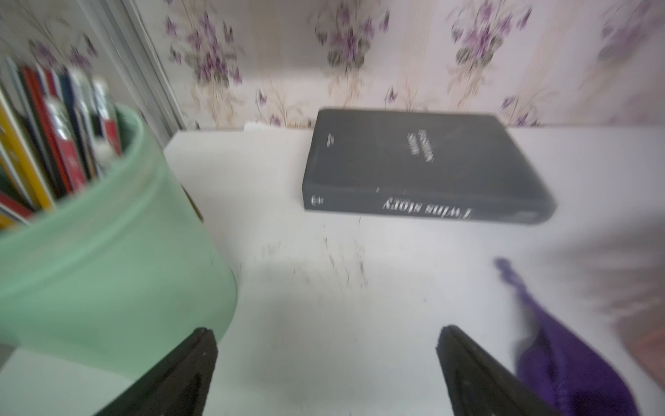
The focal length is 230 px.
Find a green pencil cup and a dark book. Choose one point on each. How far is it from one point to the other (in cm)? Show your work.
Green pencil cup: pixel (108, 269), depth ~ 10.9 cm
Dark book: pixel (414, 162), depth ~ 28.7 cm
Difference in the image plane ~ 22.3 cm
Depth difference = 28.7 - 10.9 = 17.8 cm
Total distance = sqrt(difference in the image plane**2 + depth difference**2) = sqrt(22.3**2 + 17.8**2) = 28.5 cm
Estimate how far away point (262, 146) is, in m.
0.385
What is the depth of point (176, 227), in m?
0.144
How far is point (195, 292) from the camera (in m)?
0.170
